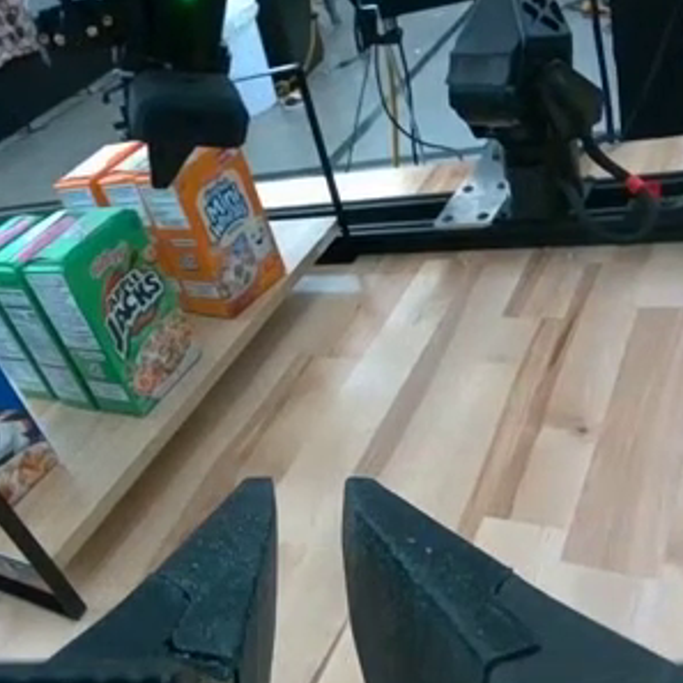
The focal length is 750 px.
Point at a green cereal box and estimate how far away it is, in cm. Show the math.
Pixel: (104, 290)
Edges: (64, 217), (162, 394)
Span in pixels = √((162 − 64)² + (394 − 217)²) = 202 px
Real span ≈ 13.5 cm
Depth = focal length × real span ÷ span in pixels = 750 × 13.5 ÷ 202 = 50.1 cm
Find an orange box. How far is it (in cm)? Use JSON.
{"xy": [205, 212], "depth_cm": 53.1}
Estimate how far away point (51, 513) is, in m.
0.459
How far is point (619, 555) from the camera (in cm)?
35.2
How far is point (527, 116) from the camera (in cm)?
53.0
